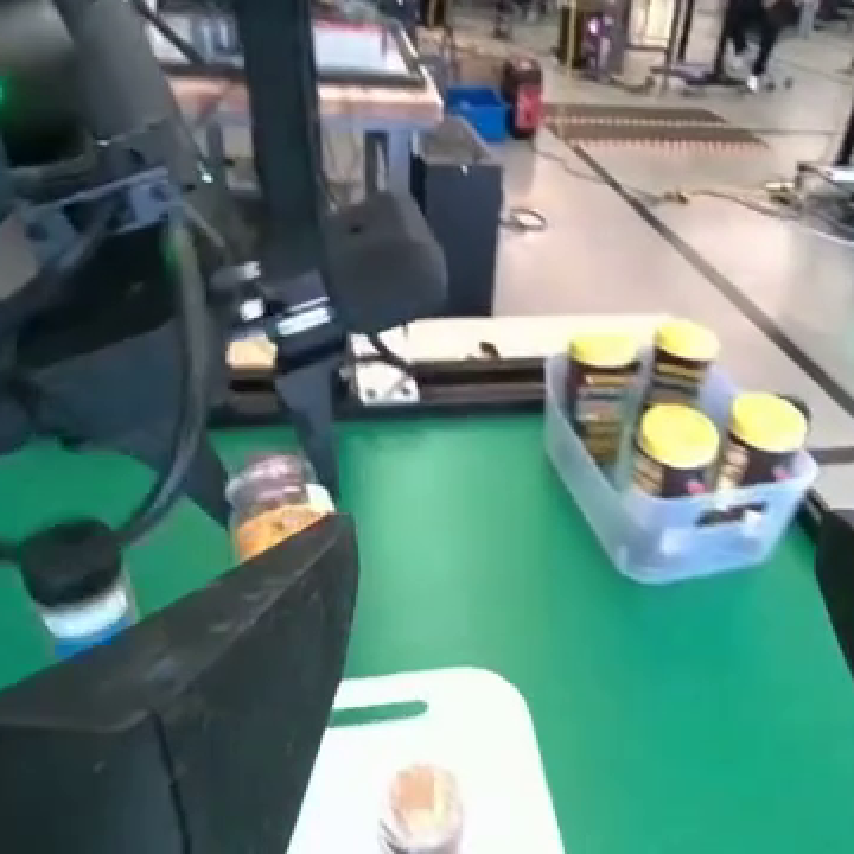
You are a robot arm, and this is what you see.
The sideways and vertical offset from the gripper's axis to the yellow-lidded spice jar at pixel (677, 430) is 9.8 centimeters to the right and 12.2 centimeters down.
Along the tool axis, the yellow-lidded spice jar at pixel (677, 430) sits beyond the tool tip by 36.5 centimeters.
